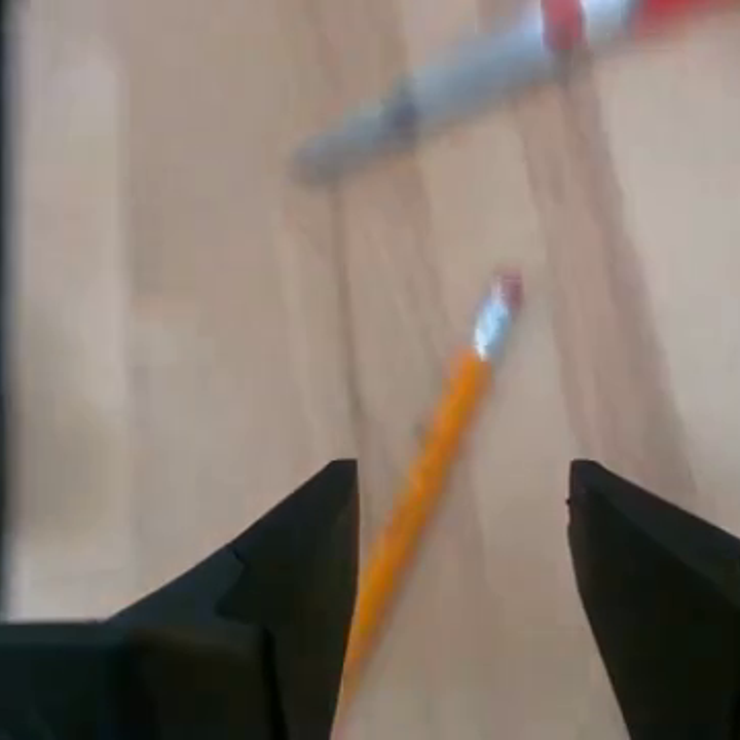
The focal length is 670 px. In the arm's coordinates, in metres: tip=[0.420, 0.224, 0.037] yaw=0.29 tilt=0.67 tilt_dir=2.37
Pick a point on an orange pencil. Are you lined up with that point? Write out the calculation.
Orange pencil: pixel (442, 420)
Where the gripper would land if it went straight down: (516, 496)
Offset right in the picture ≈ -0.017 m
Offset up in the picture ≈ 0.018 m
Picture right, in the arm's axes = (cos(yaw), sin(yaw)) = (cos(0.29), sin(0.29)) = (0.958, 0.286)
Picture up, in the arm's axes = (-sin(yaw), cos(yaw)) = (-0.286, 0.958)
Move = offset right × picture right + offset up × picture up = -0.017 × (0.958, 0.286) + 0.018 × (-0.286, 0.958) = (-0.021, 0.012) m
New position = tip + move = (0.420, 0.224) + (-0.021, 0.012) = (0.399, 0.236) m
Length of the move = √((-0.021)² + 0.012²) = 0.024 m
Lined up (within 0.02 m)? 0.024 ≥ 0.02, so no
